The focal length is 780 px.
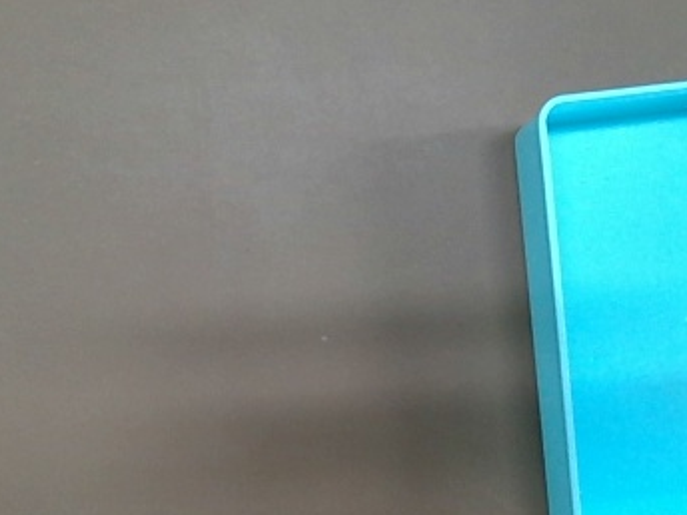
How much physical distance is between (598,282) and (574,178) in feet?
0.245

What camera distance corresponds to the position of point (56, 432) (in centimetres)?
55.2

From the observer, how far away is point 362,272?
1.792 ft

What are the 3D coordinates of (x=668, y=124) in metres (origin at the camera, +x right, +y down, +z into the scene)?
(0.221, -0.091, 0.537)

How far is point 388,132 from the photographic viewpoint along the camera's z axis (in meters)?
0.538

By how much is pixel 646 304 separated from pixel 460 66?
21.1cm

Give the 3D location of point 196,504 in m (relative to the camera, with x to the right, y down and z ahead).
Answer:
(-0.108, 0.181, 0.559)

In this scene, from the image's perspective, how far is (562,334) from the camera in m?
0.449

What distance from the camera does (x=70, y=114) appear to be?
53.3 centimetres

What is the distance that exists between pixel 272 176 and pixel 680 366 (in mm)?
317

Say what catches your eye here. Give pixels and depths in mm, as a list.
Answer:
- cyan bin [554, 390]: 481 mm

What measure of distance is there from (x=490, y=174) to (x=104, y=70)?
277 mm

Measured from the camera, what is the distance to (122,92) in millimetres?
533

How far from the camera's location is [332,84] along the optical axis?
53.5 centimetres

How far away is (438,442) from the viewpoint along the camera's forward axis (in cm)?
55.8
